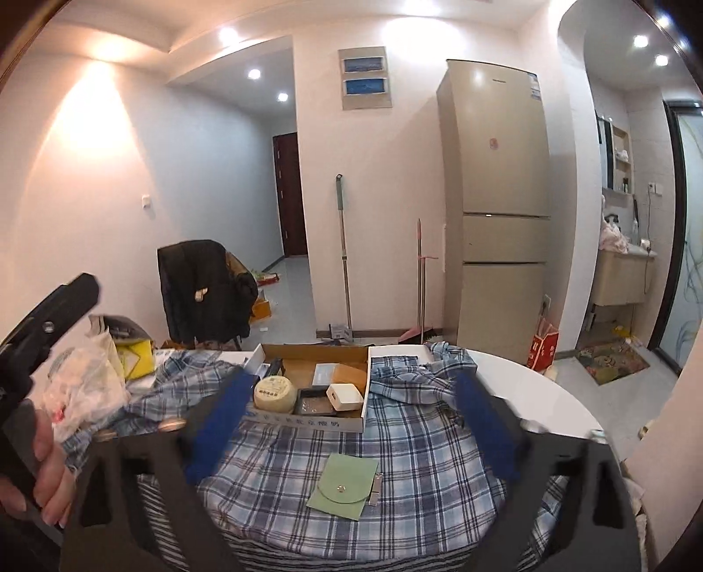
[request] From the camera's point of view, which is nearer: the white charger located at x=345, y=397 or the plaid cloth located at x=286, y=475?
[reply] The plaid cloth
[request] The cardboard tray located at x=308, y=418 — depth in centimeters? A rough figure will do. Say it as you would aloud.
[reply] Thirty-seven centimetres
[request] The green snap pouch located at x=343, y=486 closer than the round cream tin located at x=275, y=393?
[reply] Yep
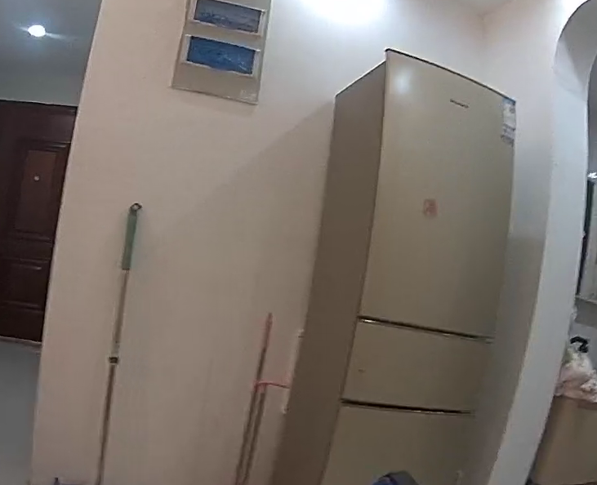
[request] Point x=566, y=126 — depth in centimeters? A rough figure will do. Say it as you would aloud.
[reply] One hundred eighty centimetres
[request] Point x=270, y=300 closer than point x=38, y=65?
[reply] Yep
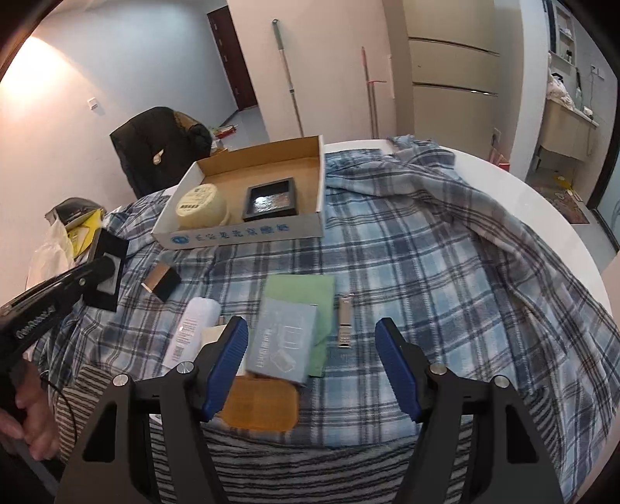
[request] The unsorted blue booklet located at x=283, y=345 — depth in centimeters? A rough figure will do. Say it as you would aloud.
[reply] Seventeen centimetres
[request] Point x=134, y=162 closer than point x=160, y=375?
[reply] Nope
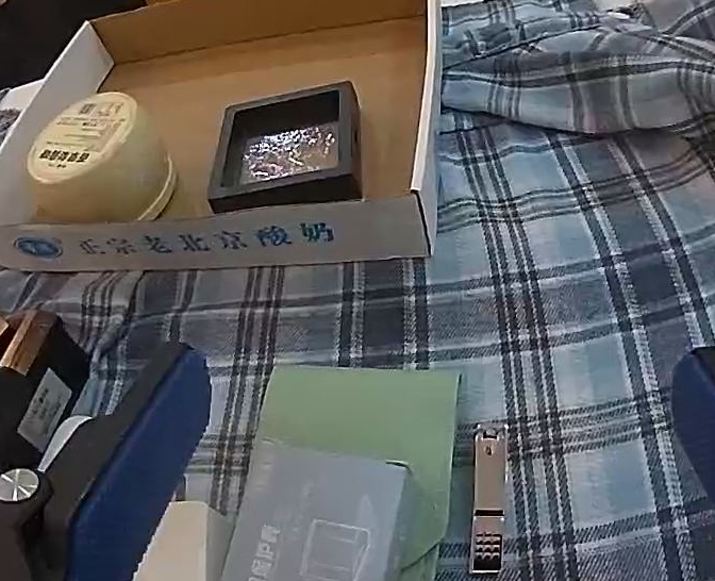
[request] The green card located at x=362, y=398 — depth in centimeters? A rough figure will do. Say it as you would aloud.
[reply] Twenty-two centimetres
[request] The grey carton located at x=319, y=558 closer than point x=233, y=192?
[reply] Yep
